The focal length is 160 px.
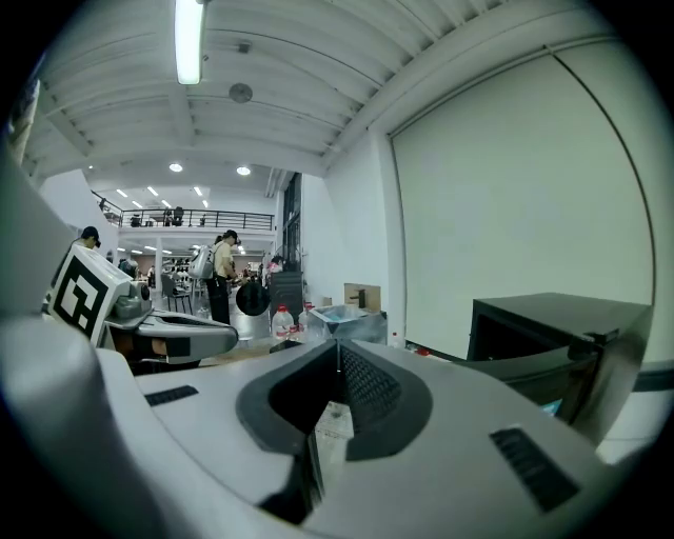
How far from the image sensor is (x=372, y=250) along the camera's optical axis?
58.29 inches

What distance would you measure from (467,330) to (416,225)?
3.024 feet

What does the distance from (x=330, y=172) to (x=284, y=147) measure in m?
0.807

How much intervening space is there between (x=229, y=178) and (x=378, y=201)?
18.048 feet

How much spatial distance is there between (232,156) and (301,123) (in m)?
1.097

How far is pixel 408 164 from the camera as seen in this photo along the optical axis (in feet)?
4.344

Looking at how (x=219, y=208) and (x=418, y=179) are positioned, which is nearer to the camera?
(x=418, y=179)

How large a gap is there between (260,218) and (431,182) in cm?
548.5

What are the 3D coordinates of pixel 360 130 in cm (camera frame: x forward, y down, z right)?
(155.0, -157.3, 24.6)

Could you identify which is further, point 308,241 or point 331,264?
point 308,241

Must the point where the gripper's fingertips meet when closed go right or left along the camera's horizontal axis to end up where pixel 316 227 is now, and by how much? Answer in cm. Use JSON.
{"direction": "left", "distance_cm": 40.0}

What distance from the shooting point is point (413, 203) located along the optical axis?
131.3cm

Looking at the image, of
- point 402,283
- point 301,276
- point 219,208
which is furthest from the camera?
point 219,208

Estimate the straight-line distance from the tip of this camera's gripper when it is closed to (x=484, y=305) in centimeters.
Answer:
46.8

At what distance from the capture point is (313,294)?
9.264 ft

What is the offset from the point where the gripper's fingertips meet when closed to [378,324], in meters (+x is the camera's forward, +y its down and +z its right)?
(1.109, 0.444, 0.319)

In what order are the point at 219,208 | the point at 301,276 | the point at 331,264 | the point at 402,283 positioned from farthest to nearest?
the point at 219,208, the point at 301,276, the point at 331,264, the point at 402,283

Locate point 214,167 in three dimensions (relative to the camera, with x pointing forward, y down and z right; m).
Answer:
(3.700, -2.928, -3.851)

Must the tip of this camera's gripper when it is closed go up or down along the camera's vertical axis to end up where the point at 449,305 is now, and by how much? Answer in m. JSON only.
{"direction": "down", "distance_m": 0.267}

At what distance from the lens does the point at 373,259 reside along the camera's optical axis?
1.463 metres

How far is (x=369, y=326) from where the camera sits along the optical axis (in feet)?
3.818

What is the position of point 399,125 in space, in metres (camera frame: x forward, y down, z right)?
(1.330, -1.471, 0.639)

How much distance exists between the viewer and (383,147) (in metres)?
1.424

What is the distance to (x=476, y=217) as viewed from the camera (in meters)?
0.856

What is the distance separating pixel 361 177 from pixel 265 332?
8.510 ft

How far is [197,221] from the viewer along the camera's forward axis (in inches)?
172.32
